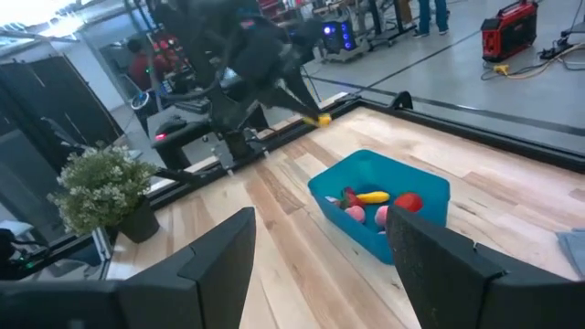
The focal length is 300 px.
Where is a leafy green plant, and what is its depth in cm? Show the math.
Pixel: (104, 178)
Edges: (75, 233), (123, 147)
Size in pixels = sqrt((123 - 75)^2 + (233 - 147)^2) = 98 px
Physical size ≈ 18.1 cm
Depth = focal length * physical size / size in pixels = 300 * 18.1 / 98 = 55.4 cm
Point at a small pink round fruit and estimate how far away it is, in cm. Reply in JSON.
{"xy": [378, 220], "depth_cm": 42.6}
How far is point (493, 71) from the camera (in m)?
2.830
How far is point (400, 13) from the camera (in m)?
4.832
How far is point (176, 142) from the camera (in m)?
1.077
